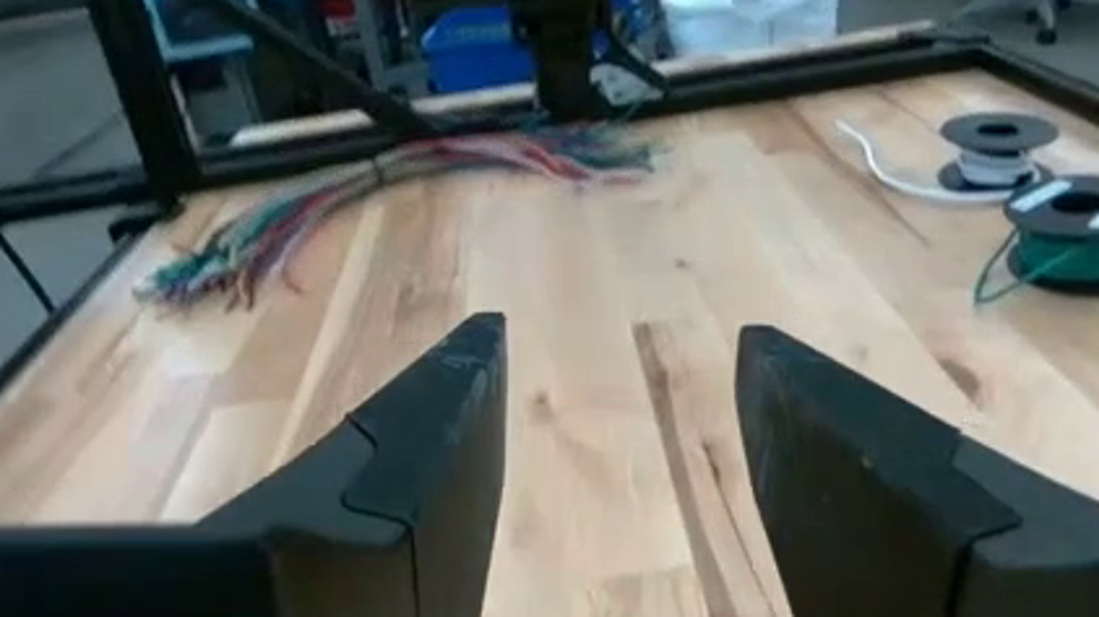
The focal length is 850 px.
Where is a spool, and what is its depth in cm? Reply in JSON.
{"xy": [1079, 248], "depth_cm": 40.0}
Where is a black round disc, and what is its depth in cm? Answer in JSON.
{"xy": [993, 131], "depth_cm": 53.9}
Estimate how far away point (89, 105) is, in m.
4.401
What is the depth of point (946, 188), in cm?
54.1
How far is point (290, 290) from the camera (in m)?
0.549
